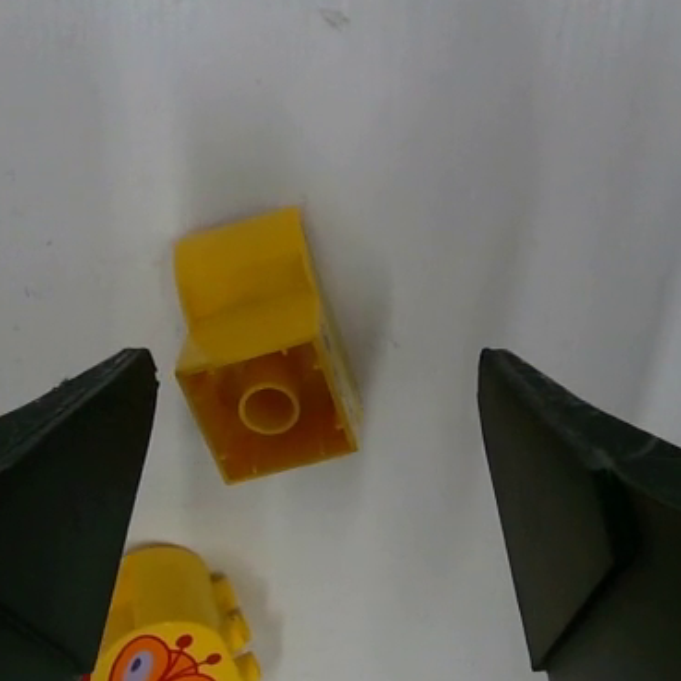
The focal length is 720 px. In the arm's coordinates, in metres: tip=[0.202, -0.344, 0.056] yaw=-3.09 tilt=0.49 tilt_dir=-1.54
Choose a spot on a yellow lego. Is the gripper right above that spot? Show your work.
Yellow lego: pixel (262, 371)
Spot straight below the gripper: (311, 355)
Offset right in the picture ≈ -0.010 m
Offset up in the picture ≈ -0.004 m
Picture right, in the arm's axes = (cos(yaw), sin(yaw)) = (cos(-3.09), sin(-3.09)) = (-0.999, -0.052)
Picture up, in the arm's axes = (-sin(yaw), cos(yaw)) = (0.052, -0.999)
Move = offset right × picture right + offset up × picture up = -0.010 × (-0.999, -0.052) + (-0.004) × (0.052, -0.999) = (0.010, 0.005) m
Goal = tip + move = (0.202, -0.344) + (0.010, 0.005) = (0.212, -0.339) m
Length of the move = √(0.010² + 0.005²) = 0.011 m
Lined up (within 0.02 m)? 0.011 < 0.02, so yes
